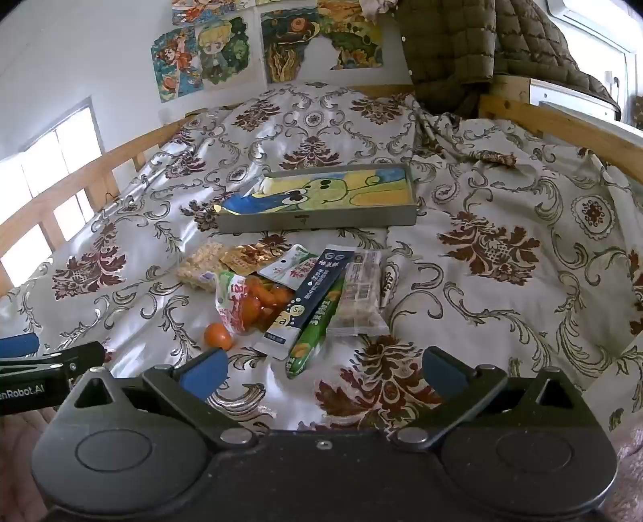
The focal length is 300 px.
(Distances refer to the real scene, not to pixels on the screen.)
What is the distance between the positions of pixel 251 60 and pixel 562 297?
55.39 inches

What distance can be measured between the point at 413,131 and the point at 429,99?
0.797ft

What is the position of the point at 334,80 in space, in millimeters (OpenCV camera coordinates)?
(40, -873, 1133)

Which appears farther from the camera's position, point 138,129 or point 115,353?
point 138,129

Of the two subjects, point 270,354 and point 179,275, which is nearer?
point 270,354

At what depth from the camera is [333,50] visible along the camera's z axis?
1043mm

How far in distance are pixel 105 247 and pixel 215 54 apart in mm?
1141

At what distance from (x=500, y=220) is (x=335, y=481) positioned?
48.7 centimetres

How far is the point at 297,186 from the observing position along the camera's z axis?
66.7 centimetres

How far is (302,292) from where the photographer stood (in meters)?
0.35

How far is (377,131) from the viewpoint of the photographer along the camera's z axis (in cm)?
78.9

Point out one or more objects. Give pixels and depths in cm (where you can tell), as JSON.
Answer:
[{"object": "green stick pack", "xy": [316, 331], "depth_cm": 29.6}, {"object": "olive quilted jacket", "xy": [454, 44], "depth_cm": 64.0}, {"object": "shallow grey tray", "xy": [322, 222], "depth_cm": 47.8}, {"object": "clear cake pack", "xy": [360, 295]}, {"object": "dark blue sachet", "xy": [310, 297], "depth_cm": 33.7}, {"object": "rice-cracker pack", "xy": [203, 263], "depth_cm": 39.9}]

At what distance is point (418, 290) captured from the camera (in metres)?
0.33

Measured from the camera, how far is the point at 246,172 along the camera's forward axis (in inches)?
28.86

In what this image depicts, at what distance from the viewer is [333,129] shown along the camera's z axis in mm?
806

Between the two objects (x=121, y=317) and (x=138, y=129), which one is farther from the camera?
(x=138, y=129)

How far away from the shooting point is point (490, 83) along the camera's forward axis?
0.65m

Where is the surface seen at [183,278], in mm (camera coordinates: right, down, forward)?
(-192, 2, 377)
